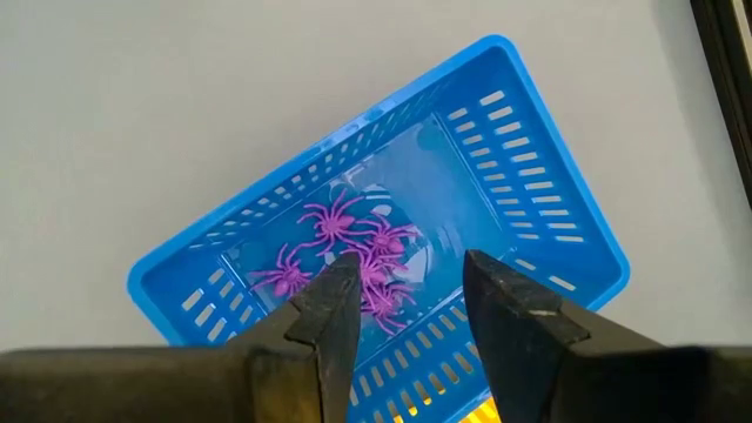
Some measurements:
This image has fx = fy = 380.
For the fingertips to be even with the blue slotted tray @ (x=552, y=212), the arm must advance 5.7 centimetres.
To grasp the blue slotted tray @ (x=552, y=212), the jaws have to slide right.
